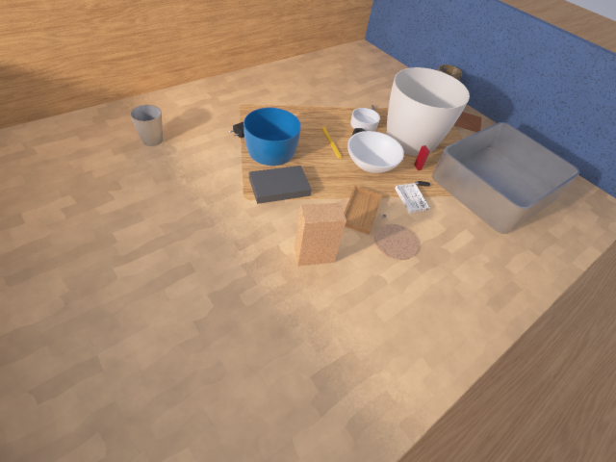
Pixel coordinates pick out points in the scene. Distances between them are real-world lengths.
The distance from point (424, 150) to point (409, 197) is 13.3cm.
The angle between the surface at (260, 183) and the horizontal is 0°.
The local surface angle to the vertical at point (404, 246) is 90°.
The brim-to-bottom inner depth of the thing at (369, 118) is 2.2cm.
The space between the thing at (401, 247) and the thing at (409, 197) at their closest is 5.0cm.
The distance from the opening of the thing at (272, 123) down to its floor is 7.7cm.
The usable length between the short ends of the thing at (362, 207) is 11.7cm.
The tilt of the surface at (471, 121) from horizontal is 0°.
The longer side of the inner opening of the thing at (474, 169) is 25.9cm.
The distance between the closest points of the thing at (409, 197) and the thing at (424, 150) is 6.5cm.
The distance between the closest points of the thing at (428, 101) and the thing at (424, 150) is 2.1cm.
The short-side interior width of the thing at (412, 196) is 4.9cm.
